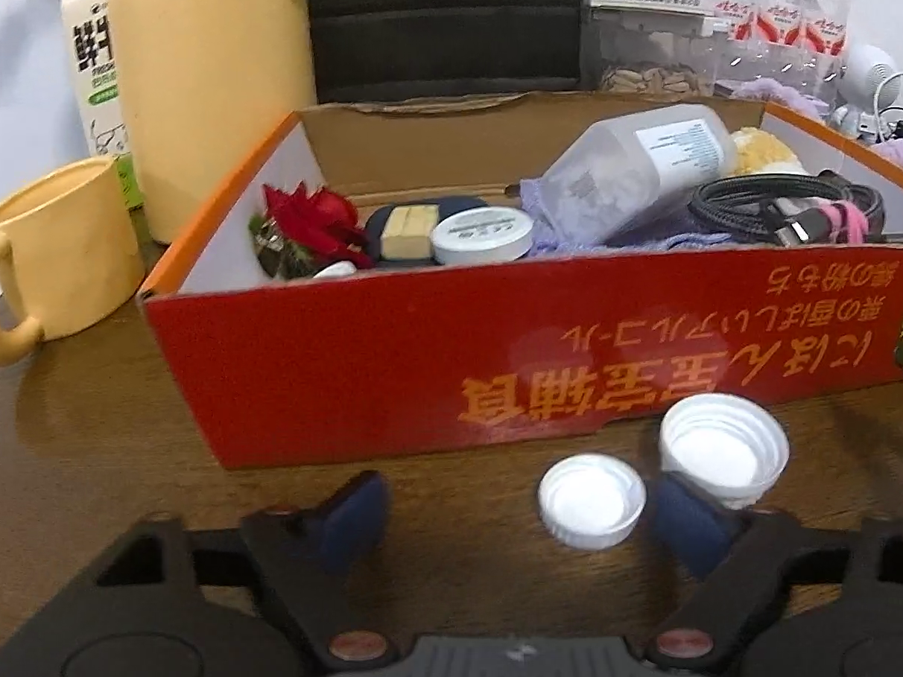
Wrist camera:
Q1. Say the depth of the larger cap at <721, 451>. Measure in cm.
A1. 16.2 cm

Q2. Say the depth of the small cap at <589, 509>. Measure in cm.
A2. 15.1 cm

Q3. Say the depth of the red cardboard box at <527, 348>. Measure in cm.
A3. 15.5 cm

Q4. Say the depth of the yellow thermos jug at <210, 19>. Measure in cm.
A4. 23.9 cm

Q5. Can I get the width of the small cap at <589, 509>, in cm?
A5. 3.1 cm

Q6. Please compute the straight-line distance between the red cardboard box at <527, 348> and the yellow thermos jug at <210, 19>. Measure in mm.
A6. 272 mm

